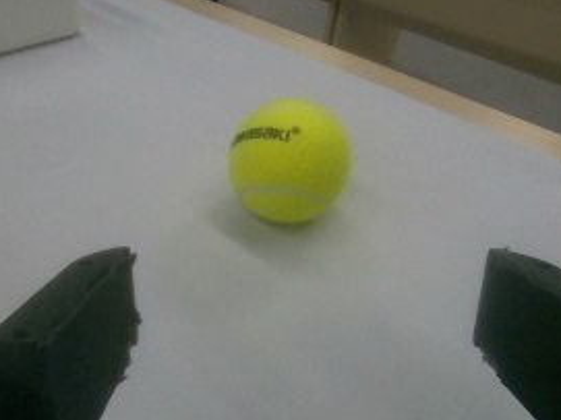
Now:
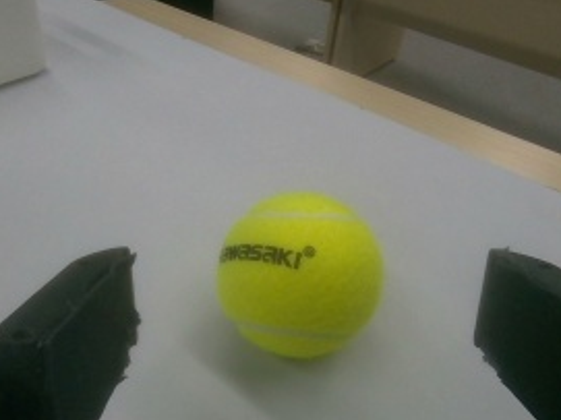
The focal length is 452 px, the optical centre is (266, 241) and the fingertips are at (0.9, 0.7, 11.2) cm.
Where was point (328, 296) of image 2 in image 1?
[308, 161]
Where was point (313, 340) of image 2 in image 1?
[298, 196]
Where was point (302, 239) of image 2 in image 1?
[291, 122]
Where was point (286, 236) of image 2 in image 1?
[280, 120]
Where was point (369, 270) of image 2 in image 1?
[339, 149]
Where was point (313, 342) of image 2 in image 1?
[297, 200]
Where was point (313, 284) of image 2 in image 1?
[298, 152]
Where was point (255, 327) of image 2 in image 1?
[255, 189]
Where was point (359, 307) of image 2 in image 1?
[330, 174]
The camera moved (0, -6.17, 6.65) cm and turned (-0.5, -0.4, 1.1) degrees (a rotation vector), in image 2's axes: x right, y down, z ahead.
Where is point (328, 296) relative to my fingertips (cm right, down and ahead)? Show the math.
Match in image 1: (308, 161)
Lens distortion: small
With the camera's turn undone = (308, 161) rotated by (0.5, 0.4, -1.1) degrees = (310, 156)
Shift in y = 156 - 296 = -140 px
Pixels from centre = 156 - 241 = -85 px
Depth = (focal length * move down - pixels from centre * move ahead) / shift = (452 * (-6.17) - (-85) * 6.65) / (-140) = (-2788.84 - (-565.25)) / (-140) = -2223.59 / (-140) = 15.9 cm
Right of the camera = (x - centre x) * depth / focal length = (328 - 266) * 15.9 / 452 = 2.2 cm
Down from the camera = (y - centre y) * depth / focal length = (296 - 241) * 15.9 / 452 = 1.9 cm
From the fingertips = (right, down, depth) - fingertips = (2.2, 1.9, 15.9) - (0.9, 0.7, 11.2) = (1.3, 1.2, 4.7) cm
Would closing now pinch that exact spot? no
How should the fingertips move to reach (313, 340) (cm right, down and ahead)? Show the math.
Match in image 1: (298, 196)
Lens distortion: small
With the camera's turn undone = (298, 196) rotated by (0.5, 0.4, -1.1) degrees = (300, 191)
Shift in y = 191 - 340 = -149 px
Pixels from centre = 191 - 241 = -50 px
Depth = (focal length * move down - pixels from centre * move ahead) / shift = (452 * (-6.17) - (-50) * 6.65) / (-149) = (-2788.84 - (-332.5)) / (-149) = -2456.34 / (-149) = 16.5 cm
Right of the camera = (x - centre x) * depth / focal length = (313 - 266) * 16.5 / 452 = 1.7 cm
Down from the camera = (y - centre y) * depth / focal length = (340 - 241) * 16.5 / 452 = 3.6 cm
From the fingertips = (right, down, depth) - fingertips = (1.7, 3.6, 16.5) - (0.9, 0.7, 11.2) = (0.8, 2.9, 5.3) cm
Would closing now pinch that exact spot? no
